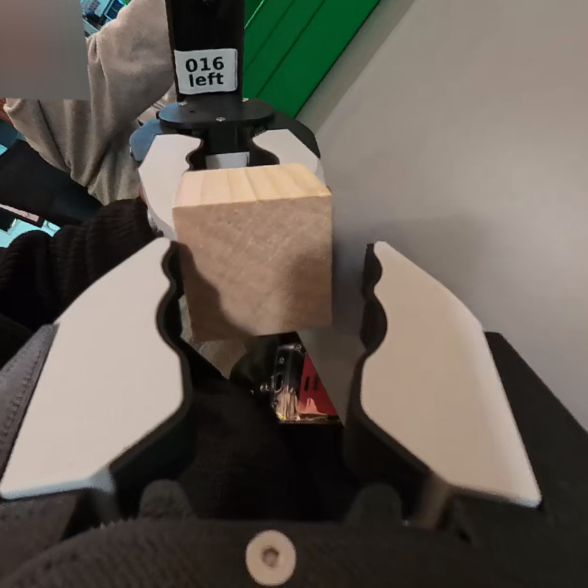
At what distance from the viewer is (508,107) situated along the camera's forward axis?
0.23 metres

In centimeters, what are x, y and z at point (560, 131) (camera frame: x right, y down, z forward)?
(12.1, -7.5, 19.5)

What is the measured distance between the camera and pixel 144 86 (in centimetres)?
88.9

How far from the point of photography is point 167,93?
95.9 centimetres

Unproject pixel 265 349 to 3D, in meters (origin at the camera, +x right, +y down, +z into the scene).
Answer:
(-0.030, 0.052, 0.420)

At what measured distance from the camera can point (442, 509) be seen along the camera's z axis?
6.7cm

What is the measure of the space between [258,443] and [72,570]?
0.24 m

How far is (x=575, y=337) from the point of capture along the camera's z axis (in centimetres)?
15.2

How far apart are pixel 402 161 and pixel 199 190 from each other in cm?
18.5

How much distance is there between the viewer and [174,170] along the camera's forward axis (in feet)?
0.64

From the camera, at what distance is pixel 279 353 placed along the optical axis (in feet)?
1.28

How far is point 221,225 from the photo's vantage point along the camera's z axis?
0.13m

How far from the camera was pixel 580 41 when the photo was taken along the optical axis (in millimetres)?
210

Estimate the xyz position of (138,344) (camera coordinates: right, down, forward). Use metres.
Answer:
(-0.032, 0.010, 0.086)
